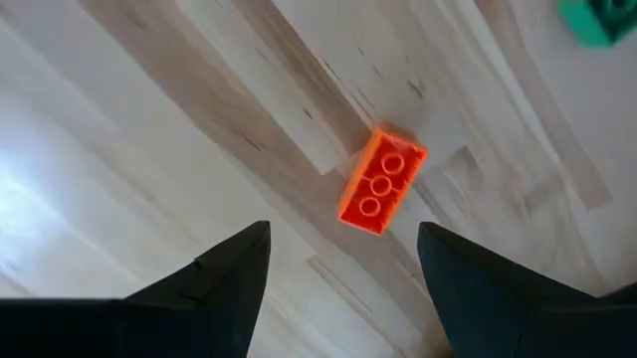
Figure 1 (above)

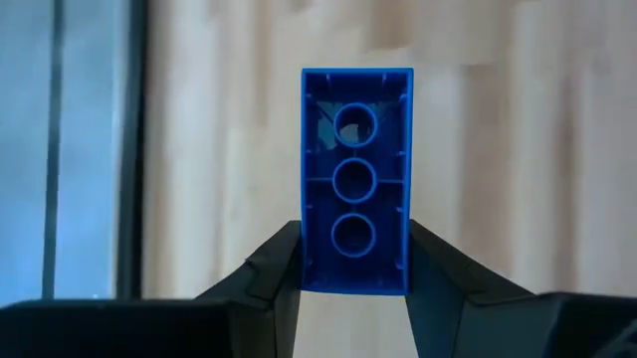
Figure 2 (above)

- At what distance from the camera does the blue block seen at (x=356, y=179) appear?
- 9.7 cm
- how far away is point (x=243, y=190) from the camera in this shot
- 32.4 cm
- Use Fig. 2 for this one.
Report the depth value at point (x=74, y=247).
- 37.5 cm
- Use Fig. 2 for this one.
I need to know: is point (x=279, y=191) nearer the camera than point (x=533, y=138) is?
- Nope
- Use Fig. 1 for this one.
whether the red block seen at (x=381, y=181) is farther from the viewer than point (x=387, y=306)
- Nope
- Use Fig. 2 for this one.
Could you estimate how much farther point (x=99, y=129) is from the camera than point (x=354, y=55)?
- 7.0 cm
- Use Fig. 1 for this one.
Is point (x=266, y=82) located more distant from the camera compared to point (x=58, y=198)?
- Nope
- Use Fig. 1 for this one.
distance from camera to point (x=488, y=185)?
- 23.0 cm
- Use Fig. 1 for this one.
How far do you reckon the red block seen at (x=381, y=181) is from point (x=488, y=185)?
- 8.4 cm
